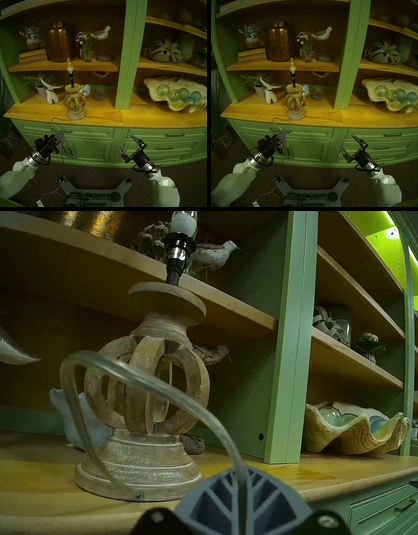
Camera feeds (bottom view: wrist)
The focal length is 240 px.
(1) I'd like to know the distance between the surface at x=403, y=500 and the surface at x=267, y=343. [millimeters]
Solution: ~647 millimeters
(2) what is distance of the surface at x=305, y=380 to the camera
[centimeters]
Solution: I'd say 55.4 centimeters.
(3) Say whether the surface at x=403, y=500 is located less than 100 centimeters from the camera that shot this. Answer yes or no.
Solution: Yes
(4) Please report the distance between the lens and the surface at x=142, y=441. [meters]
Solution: Estimated at 0.248 meters.
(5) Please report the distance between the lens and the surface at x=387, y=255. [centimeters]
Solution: That's 123.6 centimeters.
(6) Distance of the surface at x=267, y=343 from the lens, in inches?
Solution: Maybe 22.8 inches.
